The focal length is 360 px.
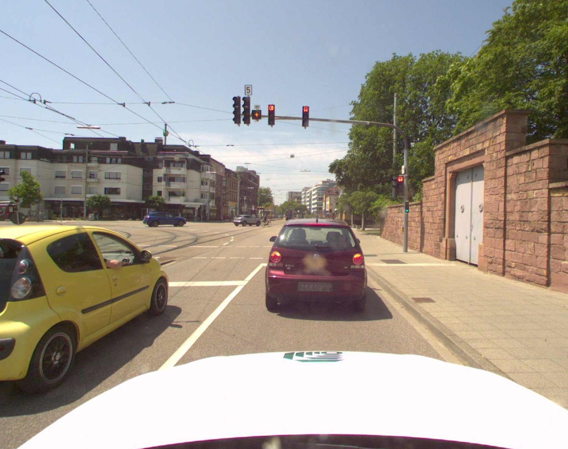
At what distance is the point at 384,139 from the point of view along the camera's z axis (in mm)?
23533

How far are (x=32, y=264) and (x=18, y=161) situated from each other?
76108mm

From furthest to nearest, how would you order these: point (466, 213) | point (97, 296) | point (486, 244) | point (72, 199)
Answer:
point (72, 199), point (466, 213), point (486, 244), point (97, 296)

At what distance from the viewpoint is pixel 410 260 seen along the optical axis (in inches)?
463

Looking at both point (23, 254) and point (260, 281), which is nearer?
point (23, 254)

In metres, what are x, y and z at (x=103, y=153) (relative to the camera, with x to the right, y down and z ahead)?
(-32.44, -12.67, 67.68)

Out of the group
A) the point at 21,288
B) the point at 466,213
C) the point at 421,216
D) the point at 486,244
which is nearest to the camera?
the point at 21,288

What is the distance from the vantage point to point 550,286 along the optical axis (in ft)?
21.7

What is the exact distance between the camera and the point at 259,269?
1006cm

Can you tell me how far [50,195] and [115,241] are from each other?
75.3m

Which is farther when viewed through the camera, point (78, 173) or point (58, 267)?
point (78, 173)

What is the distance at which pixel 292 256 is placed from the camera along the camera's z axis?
5.54 m

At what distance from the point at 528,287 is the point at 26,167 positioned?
252 feet

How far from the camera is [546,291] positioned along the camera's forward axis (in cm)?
631

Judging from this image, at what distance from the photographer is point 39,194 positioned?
5824 centimetres

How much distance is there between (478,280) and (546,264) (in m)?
1.35

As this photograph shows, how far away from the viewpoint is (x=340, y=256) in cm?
549

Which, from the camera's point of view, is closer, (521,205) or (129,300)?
(129,300)

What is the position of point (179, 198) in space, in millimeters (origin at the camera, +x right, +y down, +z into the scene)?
(-19777, -4922, 71077)

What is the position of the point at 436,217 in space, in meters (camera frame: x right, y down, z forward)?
(5.49, -0.25, 12.59)

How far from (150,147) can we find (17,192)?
2446 cm

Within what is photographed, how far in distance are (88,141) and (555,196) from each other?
257 feet

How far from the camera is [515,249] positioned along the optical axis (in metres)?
7.74
